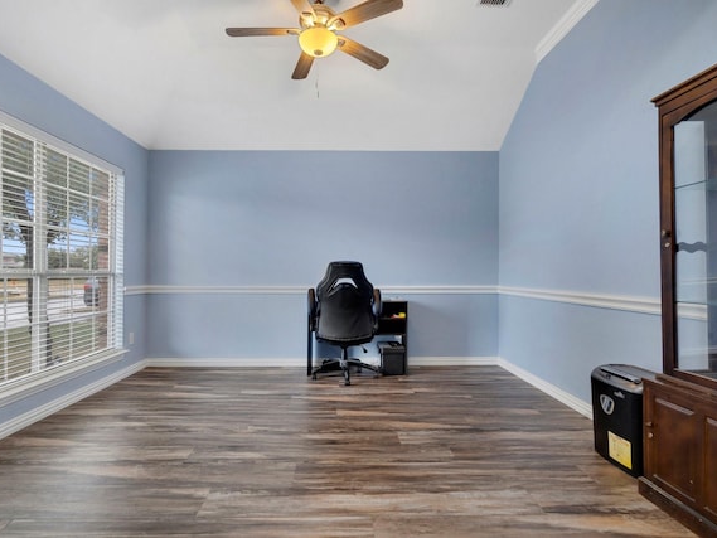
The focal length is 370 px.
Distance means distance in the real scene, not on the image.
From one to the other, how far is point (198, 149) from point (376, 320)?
2.64m

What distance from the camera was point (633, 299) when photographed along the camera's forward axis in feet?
7.51

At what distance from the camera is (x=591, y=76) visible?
2642 millimetres

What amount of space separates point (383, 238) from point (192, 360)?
2.47 m

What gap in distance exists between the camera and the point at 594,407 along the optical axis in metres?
2.15

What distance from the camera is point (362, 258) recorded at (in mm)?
4077

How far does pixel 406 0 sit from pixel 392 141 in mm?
1447

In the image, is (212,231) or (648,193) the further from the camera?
(212,231)

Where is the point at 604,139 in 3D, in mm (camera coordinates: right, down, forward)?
(1646, -872, 2529)

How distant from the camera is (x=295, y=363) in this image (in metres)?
3.99

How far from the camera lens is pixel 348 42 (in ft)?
8.05

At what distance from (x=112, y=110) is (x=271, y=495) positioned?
331 centimetres

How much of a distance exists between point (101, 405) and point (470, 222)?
383cm

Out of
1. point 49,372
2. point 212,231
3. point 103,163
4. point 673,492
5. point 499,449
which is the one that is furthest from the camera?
point 212,231

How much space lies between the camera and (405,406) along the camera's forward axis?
2854mm

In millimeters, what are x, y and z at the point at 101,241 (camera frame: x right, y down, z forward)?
(-2363, -255, 3334)

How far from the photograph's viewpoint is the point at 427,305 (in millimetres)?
4124

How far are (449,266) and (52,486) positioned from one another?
3.60 m

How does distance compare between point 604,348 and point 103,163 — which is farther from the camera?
point 103,163

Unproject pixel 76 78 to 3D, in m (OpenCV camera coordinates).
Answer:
(-2.08, -1.40, 2.67)

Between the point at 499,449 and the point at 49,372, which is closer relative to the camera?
the point at 499,449

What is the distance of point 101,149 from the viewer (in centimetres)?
319

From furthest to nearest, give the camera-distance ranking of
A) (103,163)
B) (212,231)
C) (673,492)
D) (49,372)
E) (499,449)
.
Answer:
(212,231), (103,163), (49,372), (499,449), (673,492)
